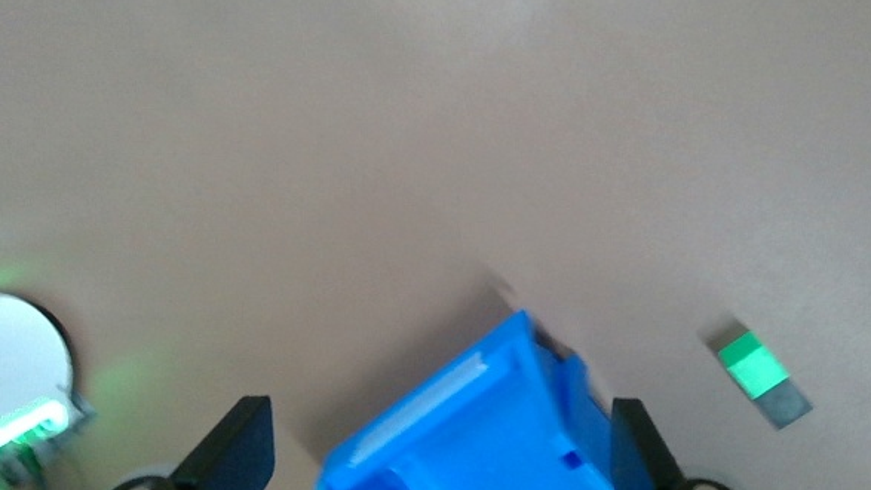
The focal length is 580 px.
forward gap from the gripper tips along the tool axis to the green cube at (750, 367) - 33.1 cm
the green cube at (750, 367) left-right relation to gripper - Right
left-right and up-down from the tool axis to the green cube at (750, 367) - 24.8 cm to the right, 9.9 cm down
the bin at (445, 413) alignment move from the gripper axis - 1.8 cm to the left, 13.1 cm down
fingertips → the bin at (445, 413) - 33.6 cm
